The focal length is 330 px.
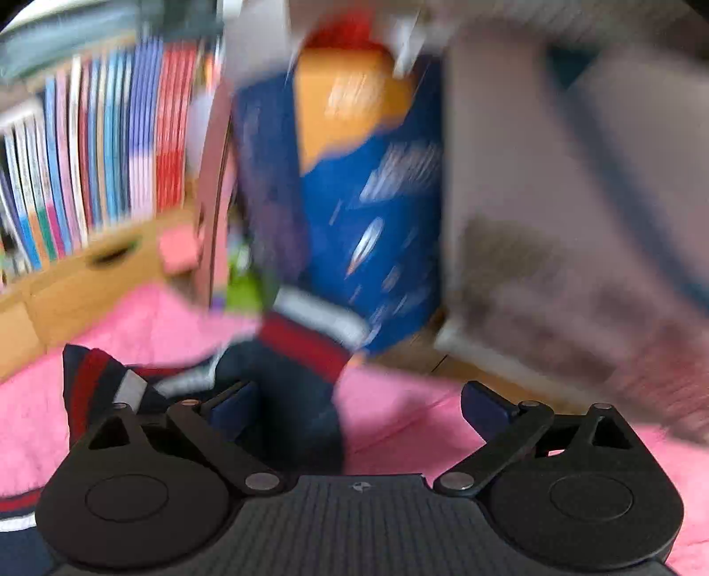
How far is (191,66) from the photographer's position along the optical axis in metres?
0.284

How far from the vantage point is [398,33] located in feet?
0.475

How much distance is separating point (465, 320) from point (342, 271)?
0.093m

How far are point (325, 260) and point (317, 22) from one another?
0.139 metres

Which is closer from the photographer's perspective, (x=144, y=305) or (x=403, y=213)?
(x=403, y=213)

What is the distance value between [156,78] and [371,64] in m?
0.314

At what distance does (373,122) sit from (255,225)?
0.360ft

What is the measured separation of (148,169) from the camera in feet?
1.029

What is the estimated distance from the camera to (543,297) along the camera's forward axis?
171mm

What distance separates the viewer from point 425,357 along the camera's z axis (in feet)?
0.731

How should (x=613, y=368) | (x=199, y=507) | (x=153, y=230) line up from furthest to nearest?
(x=153, y=230) → (x=613, y=368) → (x=199, y=507)

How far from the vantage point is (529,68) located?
0.109 metres

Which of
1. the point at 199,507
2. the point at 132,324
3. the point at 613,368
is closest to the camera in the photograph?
the point at 199,507

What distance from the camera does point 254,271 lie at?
10.13 inches

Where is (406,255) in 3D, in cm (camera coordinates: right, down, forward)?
(2.7, -3.1, 20.6)

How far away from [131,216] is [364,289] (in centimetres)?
31.3

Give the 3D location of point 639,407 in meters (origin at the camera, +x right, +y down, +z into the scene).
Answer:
(0.170, 0.063, 0.144)

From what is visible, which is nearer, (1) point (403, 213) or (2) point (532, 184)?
(2) point (532, 184)

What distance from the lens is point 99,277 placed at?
270mm

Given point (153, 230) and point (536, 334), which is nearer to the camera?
point (536, 334)

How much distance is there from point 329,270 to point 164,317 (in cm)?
16.8

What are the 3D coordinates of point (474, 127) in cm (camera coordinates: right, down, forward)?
(6.0, -9.5, 15.3)

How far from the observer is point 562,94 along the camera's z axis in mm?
105
